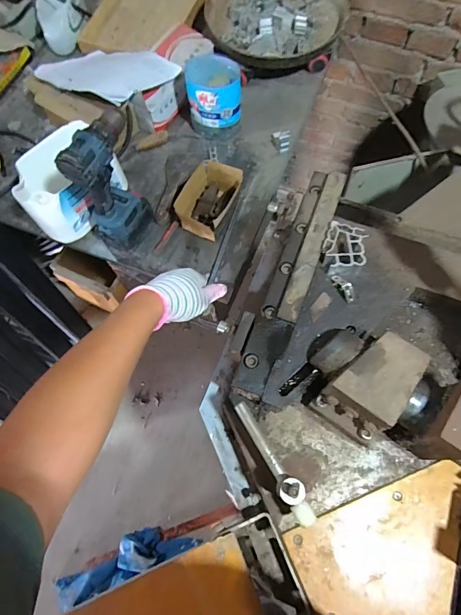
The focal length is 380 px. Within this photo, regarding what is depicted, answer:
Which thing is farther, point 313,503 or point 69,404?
point 313,503

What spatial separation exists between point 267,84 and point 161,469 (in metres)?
1.253

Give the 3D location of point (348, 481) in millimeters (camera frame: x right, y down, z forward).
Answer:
(159, 234, 509)

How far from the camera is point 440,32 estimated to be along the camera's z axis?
1.002 meters

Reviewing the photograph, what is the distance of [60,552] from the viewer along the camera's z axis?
1.244 metres

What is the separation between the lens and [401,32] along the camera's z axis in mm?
1037

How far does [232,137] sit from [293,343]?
602 millimetres

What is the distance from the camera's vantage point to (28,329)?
1020mm

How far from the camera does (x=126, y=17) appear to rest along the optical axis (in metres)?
1.036

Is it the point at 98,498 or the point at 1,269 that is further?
the point at 98,498

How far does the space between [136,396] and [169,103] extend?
101.7 centimetres

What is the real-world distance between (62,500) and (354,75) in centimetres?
133.2

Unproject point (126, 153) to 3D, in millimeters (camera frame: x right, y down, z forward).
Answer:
(-244, -364, 895)

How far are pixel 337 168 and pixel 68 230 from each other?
3.613 feet

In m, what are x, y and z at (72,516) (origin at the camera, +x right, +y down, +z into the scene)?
(-0.538, 0.711, 1.294)

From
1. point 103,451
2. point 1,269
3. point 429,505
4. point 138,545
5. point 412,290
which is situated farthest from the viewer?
point 103,451

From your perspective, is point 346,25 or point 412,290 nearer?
point 412,290

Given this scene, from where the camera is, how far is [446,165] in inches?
37.27

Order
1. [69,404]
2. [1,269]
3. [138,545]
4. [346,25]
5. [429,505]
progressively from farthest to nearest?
[138,545] > [346,25] > [1,269] > [429,505] > [69,404]

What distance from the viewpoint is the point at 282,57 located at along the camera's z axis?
0.874m

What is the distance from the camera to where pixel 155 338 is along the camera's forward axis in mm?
1506

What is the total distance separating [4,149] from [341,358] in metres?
0.919

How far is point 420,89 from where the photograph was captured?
1.124m
